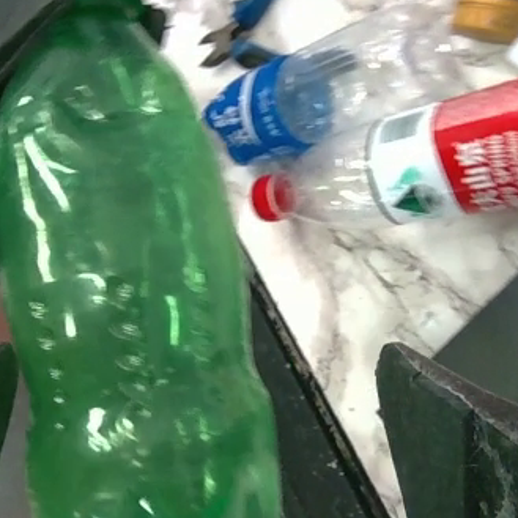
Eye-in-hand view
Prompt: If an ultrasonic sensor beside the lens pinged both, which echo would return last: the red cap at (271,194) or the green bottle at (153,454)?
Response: The red cap

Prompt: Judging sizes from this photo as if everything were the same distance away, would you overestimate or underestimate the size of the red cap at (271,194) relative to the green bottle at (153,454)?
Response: Underestimate

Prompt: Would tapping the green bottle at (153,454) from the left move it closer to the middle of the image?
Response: Yes

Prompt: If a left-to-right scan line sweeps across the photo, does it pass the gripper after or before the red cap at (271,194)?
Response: Before

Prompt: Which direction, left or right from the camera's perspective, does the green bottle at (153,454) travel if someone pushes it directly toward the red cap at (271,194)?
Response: Right

